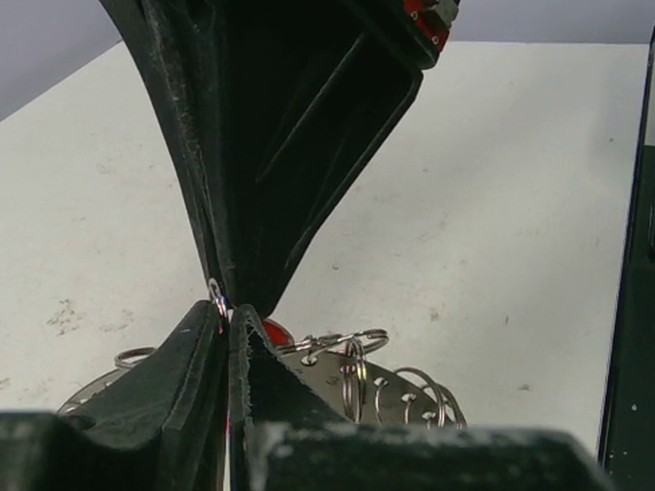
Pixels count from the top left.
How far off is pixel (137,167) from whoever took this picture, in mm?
about 570 mm
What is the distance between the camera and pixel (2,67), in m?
about 0.737 m
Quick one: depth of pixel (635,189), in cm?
about 46.6 cm
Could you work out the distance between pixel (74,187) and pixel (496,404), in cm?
about 43.7 cm
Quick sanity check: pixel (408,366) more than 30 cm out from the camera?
yes
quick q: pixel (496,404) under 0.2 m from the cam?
no
